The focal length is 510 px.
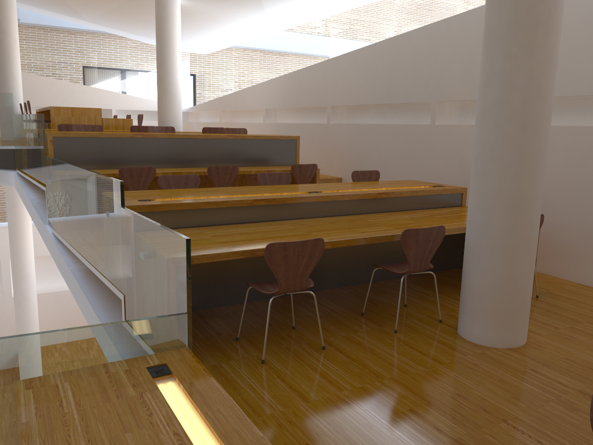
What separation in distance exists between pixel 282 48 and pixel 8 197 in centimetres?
606

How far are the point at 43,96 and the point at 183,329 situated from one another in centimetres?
1104

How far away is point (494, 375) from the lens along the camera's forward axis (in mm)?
2820

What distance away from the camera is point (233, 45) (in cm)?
1096

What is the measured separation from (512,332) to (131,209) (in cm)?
254

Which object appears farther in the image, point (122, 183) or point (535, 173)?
point (122, 183)

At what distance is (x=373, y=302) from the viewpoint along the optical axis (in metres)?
3.95

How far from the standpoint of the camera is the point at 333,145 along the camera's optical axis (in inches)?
306

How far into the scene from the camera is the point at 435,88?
19.4ft

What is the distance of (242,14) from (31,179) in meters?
4.83

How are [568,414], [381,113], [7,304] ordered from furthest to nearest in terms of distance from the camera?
[7,304] → [381,113] → [568,414]

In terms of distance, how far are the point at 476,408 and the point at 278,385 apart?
0.97 metres

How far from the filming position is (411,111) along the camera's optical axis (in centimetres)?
659

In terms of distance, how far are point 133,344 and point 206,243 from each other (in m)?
0.87

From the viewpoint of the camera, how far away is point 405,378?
2763 mm

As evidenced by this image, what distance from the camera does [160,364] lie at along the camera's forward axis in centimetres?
235

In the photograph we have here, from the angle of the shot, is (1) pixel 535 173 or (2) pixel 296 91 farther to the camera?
(2) pixel 296 91

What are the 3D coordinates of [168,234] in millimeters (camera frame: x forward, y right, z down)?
(2649, -659, 61)

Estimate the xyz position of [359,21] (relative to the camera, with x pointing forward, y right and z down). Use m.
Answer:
(7.22, 0.88, -2.83)

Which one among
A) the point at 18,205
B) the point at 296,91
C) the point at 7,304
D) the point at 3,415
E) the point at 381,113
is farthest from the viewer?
the point at 7,304

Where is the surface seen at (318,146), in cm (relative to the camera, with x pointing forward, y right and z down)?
(813, 35, -121)

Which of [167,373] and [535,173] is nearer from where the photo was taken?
[167,373]

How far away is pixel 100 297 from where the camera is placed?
430 cm
